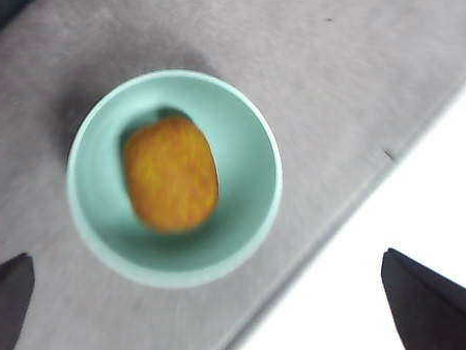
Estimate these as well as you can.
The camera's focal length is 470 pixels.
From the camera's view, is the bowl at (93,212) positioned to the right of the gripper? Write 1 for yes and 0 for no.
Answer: 0
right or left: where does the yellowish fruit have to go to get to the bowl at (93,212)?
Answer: Left.
